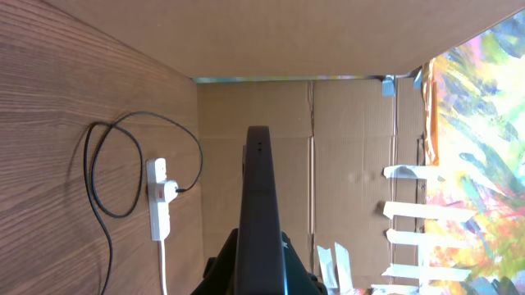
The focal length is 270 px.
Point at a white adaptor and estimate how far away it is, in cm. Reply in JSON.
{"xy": [162, 188], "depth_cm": 64.0}
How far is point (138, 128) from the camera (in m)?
0.616
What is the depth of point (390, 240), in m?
1.012
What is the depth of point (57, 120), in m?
0.394
